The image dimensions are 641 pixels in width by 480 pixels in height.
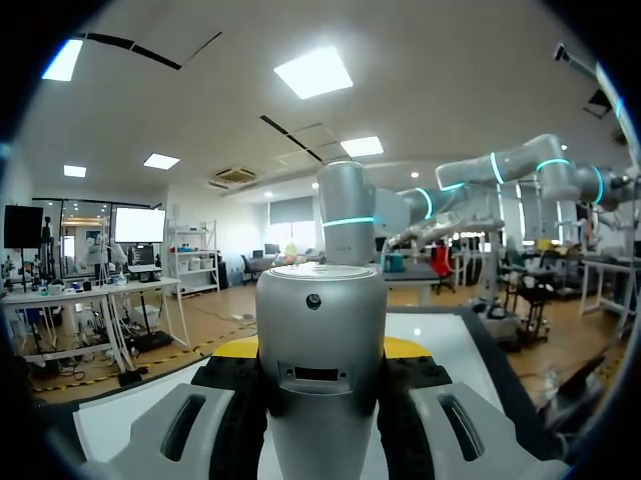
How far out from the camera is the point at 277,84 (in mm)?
1640

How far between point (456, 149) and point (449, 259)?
2.314m

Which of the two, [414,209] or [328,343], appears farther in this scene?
[414,209]

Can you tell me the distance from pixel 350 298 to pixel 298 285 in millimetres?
17

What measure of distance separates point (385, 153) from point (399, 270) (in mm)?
2419

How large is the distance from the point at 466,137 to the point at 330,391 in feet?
12.185

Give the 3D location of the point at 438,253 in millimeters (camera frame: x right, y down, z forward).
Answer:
(2218, 124, 3754)

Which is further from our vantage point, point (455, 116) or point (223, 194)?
point (223, 194)

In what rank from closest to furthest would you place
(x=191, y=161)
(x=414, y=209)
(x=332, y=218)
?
(x=332, y=218) < (x=414, y=209) < (x=191, y=161)

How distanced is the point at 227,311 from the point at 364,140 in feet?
11.515

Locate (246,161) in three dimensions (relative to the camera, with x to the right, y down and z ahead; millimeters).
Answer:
(-1437, -1577, 3486)

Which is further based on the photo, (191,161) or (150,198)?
(150,198)

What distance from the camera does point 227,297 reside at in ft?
13.259

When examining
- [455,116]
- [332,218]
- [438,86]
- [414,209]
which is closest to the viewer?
[332,218]

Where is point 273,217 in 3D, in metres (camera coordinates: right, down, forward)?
(-1.395, -0.810, 5.632)

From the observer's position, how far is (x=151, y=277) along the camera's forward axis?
1.598 m

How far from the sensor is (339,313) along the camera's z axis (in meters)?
0.067

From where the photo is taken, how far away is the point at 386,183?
4737 mm

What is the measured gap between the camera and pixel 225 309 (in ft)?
10.558

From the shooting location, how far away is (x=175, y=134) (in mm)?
2099

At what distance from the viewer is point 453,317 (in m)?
0.598

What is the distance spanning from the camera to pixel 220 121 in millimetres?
2115

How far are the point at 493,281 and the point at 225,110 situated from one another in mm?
3556
